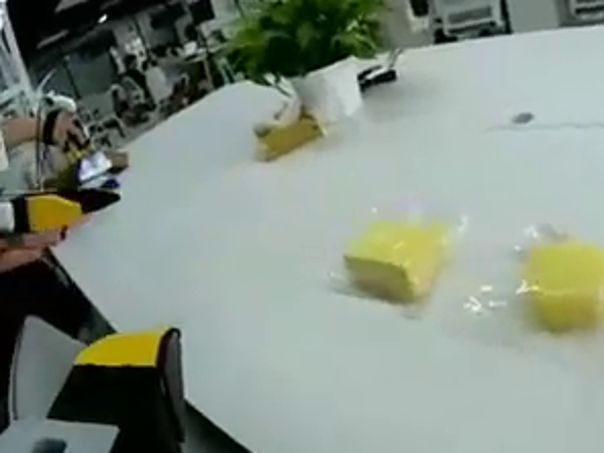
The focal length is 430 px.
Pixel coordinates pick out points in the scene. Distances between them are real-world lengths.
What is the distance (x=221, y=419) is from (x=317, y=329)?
0.447ft

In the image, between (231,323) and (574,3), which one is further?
(574,3)

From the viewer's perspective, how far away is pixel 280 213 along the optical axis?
0.680 m

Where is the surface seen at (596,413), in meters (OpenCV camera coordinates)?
(0.189, 0.143, 0.228)

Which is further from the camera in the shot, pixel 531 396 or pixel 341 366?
pixel 341 366

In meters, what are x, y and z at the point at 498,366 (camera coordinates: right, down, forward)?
(0.147, 0.117, 0.304)

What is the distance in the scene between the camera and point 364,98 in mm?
1015

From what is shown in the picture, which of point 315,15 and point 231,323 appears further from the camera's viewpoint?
point 315,15

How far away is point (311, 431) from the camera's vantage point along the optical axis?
334mm

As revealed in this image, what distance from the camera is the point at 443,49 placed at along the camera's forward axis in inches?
45.50

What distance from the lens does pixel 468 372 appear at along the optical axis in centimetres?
31.4

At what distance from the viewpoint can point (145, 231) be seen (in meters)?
0.843

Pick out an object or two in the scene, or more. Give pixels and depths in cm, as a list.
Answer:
- small yellow box [288, 137]: 87.6 cm
- square block [400, 258]: 40.3 cm
- rounder block [570, 282]: 28.8 cm
- potted plant [309, 39]: 80.4 cm

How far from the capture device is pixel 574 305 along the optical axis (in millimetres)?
290

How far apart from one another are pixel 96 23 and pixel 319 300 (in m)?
6.303

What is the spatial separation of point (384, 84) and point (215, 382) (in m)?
0.882

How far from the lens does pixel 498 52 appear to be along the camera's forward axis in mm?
939

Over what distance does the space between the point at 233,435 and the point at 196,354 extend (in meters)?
0.134
